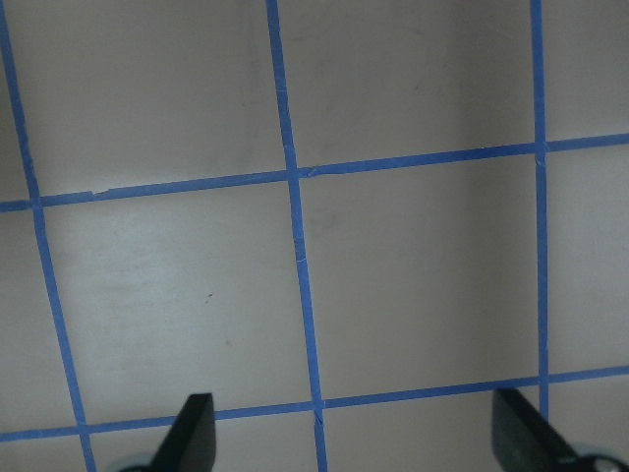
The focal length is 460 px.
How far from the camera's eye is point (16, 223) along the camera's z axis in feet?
1.447

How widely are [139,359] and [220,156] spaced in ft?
0.733

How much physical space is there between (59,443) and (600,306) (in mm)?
584

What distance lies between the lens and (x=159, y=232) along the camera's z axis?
17.57 inches

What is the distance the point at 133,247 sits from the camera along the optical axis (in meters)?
0.448

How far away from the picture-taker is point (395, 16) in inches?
16.45

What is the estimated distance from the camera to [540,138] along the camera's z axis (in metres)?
0.440

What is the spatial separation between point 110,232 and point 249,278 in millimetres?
141

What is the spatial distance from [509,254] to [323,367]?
22.1cm

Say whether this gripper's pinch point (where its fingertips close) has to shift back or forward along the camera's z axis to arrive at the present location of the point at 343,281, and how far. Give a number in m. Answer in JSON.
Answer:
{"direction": "forward", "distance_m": 0.299}

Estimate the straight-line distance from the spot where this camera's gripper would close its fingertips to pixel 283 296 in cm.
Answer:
30.4

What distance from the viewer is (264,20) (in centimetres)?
41.6

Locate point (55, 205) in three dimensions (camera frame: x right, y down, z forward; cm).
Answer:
(-25.1, -3.0, 43.9)

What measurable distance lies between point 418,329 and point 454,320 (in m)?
0.038

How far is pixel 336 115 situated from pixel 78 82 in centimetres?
24.1

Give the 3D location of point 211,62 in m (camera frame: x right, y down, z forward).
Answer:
(-0.096, -0.160, 0.421)

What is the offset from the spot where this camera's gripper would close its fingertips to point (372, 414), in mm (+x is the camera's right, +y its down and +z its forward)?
(48, 132, 325)

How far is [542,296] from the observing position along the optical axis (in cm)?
46.7

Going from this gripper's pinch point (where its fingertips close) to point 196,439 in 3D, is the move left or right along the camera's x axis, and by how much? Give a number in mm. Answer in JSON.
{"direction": "left", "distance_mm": 44}

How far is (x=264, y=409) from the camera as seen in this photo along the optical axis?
481mm

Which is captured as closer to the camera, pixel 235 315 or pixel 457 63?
pixel 457 63

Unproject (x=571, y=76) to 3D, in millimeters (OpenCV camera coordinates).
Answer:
(241, -151, 430)

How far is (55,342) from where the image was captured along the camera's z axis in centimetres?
46.2

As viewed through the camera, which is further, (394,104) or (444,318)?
(444,318)
